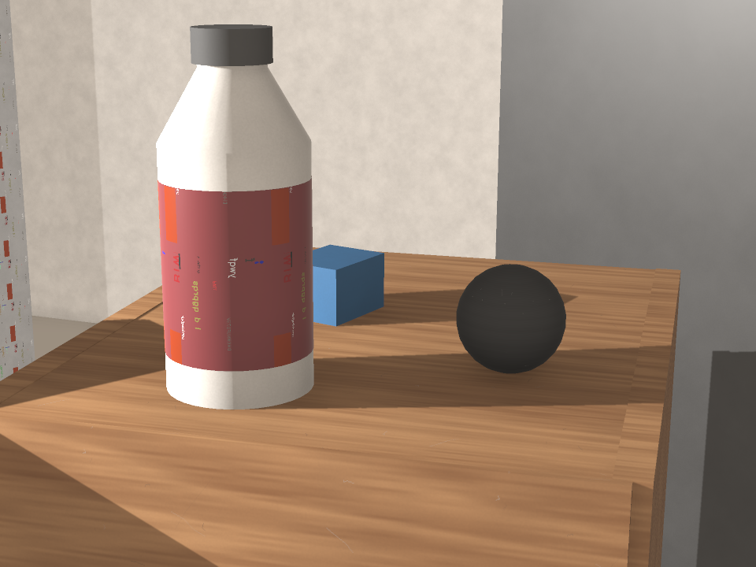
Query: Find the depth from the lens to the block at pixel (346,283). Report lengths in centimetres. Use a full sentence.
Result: From where the picture was taken, the block at pixel (346,283) is about 56.8 centimeters away.
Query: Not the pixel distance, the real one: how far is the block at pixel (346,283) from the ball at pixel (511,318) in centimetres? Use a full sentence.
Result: The straight-line distance between the block at pixel (346,283) and the ball at pixel (511,318) is 11.1 centimeters.
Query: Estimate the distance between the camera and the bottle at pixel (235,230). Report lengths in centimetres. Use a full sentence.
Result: From the lens, the bottle at pixel (235,230) is about 44.5 centimeters away.
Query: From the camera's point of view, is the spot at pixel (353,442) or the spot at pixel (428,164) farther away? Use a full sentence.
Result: Of the pair the spot at pixel (428,164) and the spot at pixel (353,442), the one farther out is the spot at pixel (428,164).
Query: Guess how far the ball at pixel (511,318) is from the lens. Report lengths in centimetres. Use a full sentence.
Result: The ball at pixel (511,318) has a depth from the camera of 47.9 centimeters.
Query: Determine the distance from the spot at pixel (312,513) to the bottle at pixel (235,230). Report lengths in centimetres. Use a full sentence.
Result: A string stretched from the spot at pixel (312,513) to the bottle at pixel (235,230) would measure 10.3 centimeters.
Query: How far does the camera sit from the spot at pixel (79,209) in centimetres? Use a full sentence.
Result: The spot at pixel (79,209) sits 424.2 centimeters from the camera.
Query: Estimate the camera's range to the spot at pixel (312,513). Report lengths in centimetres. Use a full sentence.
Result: The spot at pixel (312,513) has a depth from the camera of 43.0 centimeters.
